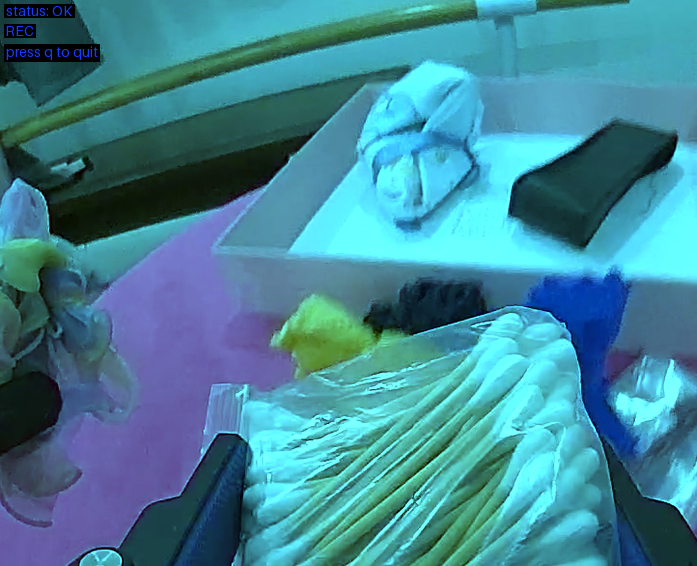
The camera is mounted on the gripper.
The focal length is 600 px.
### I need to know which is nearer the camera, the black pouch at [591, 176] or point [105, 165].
black pouch at [591, 176]

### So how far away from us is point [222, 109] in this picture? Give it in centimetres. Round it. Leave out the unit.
156

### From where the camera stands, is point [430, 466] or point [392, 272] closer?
point [430, 466]

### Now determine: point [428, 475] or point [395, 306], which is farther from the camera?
point [395, 306]

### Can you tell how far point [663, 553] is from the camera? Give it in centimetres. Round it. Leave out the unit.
7

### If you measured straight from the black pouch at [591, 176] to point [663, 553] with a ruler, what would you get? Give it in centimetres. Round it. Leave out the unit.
30

